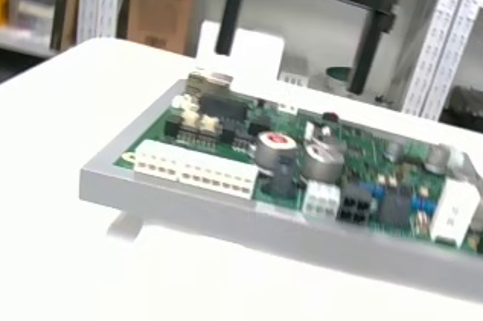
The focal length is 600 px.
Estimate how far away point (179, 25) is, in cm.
243.0
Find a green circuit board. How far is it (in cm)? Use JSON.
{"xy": [366, 157], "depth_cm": 34.8}
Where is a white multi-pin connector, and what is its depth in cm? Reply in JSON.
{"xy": [163, 162], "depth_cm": 26.0}
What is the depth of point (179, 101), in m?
0.339
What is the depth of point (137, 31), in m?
2.443
